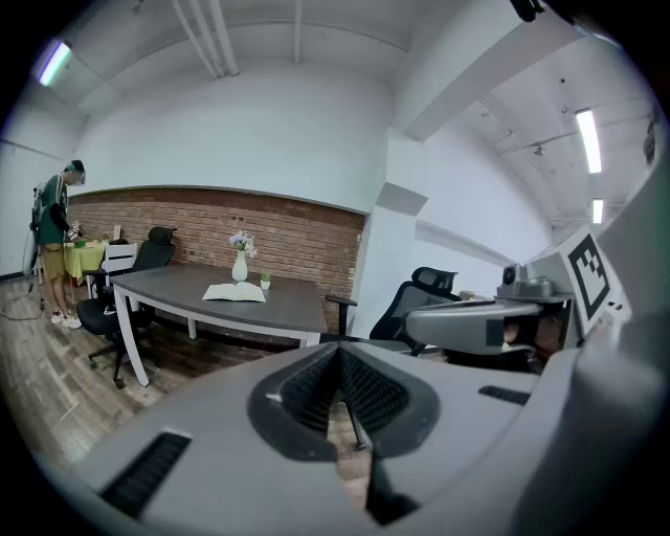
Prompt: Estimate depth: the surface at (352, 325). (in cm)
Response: ~127.4cm

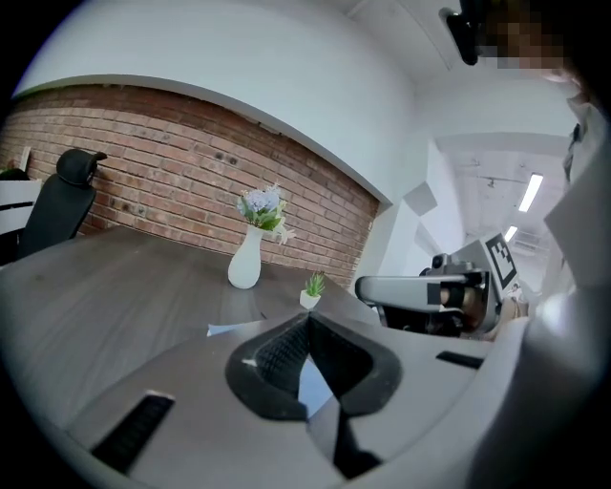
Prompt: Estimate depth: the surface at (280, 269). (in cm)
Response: ~74.8cm

